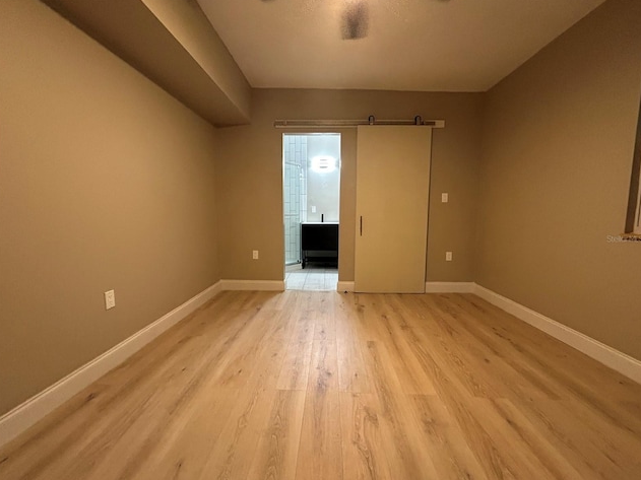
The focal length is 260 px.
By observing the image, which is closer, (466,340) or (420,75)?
(466,340)

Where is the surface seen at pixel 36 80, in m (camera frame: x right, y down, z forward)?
(-1.30, -0.73, 1.17)

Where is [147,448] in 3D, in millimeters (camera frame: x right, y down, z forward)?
(-725, 873, 1079)

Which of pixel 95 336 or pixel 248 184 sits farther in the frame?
pixel 248 184

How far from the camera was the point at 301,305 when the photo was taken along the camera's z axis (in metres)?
2.78

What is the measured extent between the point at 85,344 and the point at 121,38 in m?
1.75

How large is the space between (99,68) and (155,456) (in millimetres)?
2010

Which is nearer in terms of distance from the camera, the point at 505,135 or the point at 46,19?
the point at 46,19

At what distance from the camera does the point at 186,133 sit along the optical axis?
2.46 meters

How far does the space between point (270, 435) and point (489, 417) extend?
105 cm

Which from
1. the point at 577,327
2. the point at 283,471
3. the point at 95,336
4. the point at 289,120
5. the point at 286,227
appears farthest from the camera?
the point at 286,227

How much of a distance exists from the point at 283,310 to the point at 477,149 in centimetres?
298

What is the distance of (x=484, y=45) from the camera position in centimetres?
221

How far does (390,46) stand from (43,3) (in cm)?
223

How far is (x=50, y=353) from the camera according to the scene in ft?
4.16

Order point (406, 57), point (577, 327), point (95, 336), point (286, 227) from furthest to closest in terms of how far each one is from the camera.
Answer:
point (286, 227) → point (406, 57) → point (577, 327) → point (95, 336)

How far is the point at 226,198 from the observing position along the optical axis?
320 cm

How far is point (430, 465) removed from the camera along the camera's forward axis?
102 cm

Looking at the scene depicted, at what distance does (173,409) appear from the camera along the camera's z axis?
4.25 ft

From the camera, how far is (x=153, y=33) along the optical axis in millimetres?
1400

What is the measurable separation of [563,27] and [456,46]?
2.40 ft

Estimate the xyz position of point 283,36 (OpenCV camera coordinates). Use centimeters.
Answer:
(-30, -168, 209)

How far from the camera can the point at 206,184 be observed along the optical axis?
2.92m
